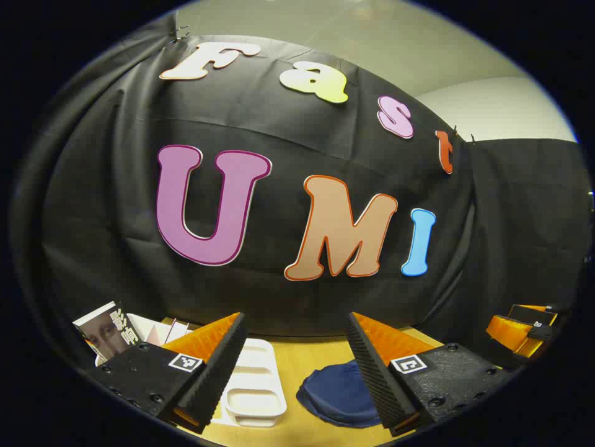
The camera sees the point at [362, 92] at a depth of five hundred nineteen millimetres.
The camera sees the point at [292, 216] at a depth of four hundred ninety-three millimetres.
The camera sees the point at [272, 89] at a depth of four hundred forty-two millimetres.
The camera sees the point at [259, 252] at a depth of four hundred eighty-eight millimetres.
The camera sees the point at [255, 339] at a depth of three hundred forty-nine millimetres.
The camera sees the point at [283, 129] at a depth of four hundred sixty-one millimetres.
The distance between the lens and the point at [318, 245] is five hundred fifteen millimetres.
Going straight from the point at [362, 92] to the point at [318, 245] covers six hundred six millimetres.
